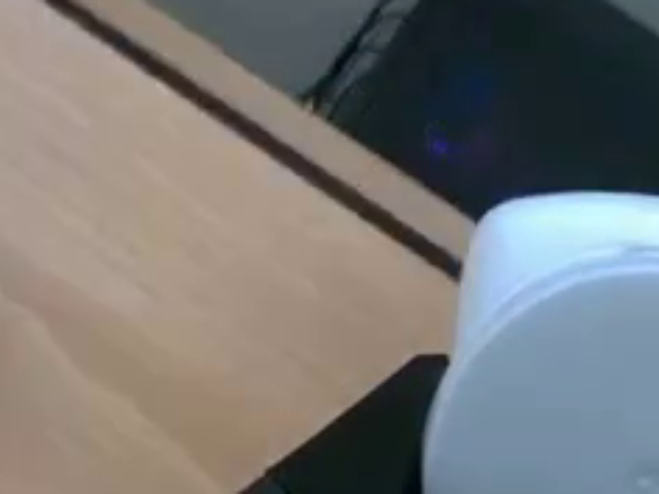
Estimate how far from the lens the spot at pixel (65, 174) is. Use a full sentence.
The estimated depth of the spot at pixel (65, 174) from the camera is 0.212 m.
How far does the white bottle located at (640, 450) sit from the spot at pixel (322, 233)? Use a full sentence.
The distance of the spot at pixel (322, 233) from the white bottle located at (640, 450) is about 0.137 m.
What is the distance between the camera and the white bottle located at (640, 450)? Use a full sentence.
The depth of the white bottle located at (640, 450) is 0.076 m.
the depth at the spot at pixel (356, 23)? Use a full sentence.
The spot at pixel (356, 23) appears at a camera distance of 1.014 m.
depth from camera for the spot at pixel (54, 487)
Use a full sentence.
The distance between the camera and the spot at pixel (54, 487) comes out to 0.205 m.
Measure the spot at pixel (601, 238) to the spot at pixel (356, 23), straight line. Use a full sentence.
Taking depth into account, the spot at pixel (601, 238) and the spot at pixel (356, 23) are 0.954 m apart.
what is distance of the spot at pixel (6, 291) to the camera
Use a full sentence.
From the viewpoint of this photo, the spot at pixel (6, 291) is 0.211 m away.
